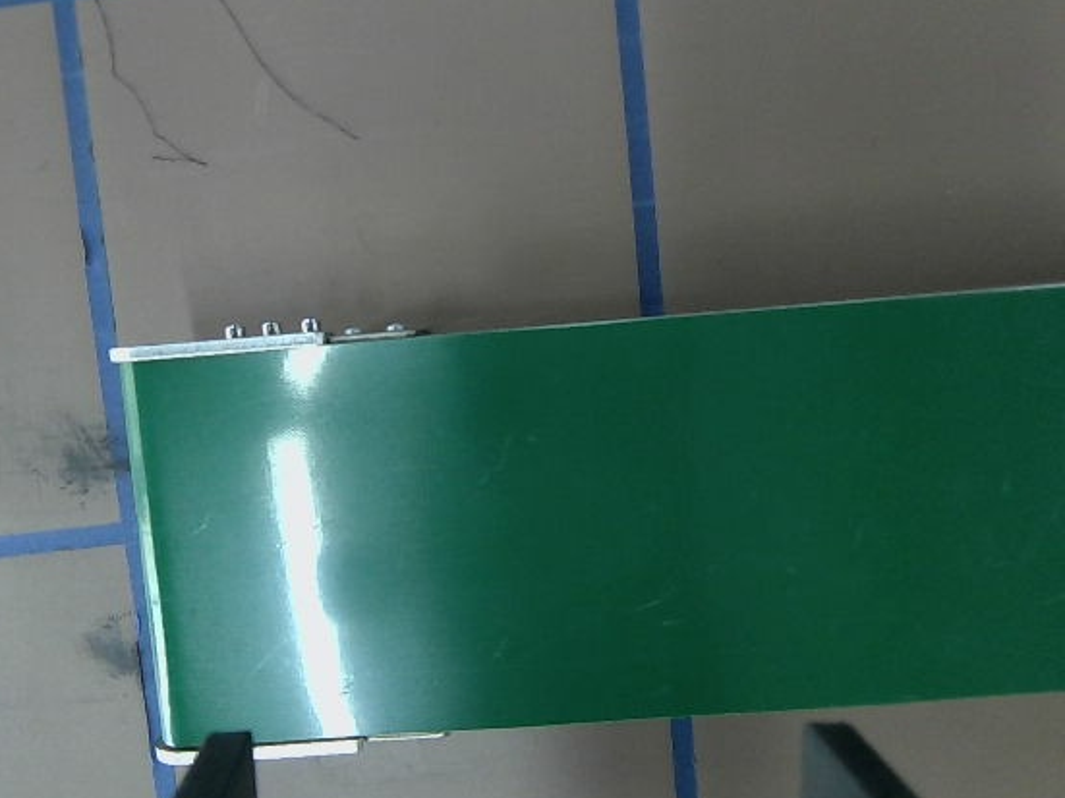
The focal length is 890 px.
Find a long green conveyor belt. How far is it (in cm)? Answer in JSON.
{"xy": [770, 507], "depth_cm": 33.0}
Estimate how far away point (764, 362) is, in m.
0.325
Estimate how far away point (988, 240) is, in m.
0.382
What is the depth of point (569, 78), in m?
0.382
